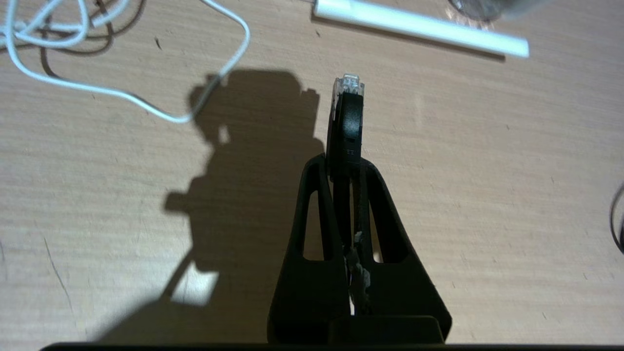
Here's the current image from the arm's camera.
Query: Quick one: depth of pixel (178, 310), in inches? Leave out the unit.
Result: 7.3
Query: Quick one: depth of pixel (48, 188), in inches? Leave out the unit.
Result: 7.2
Query: Quick one: depth of pixel (317, 108), in inches? Leave out the unit.
Result: 8.8
Query: Quick one: depth of pixel (474, 196), in inches? Leave out the unit.
Result: 9.9
Query: Quick one: depth of pixel (248, 261), in inches? Leave out the unit.
Result: 7.8
Query: Quick one: depth of pixel (289, 209), in inches? Leave out the unit.
Result: 8.2
Query: Pixel (512, 273) — depth, in inches? Leave out the unit.
Result: 9.6
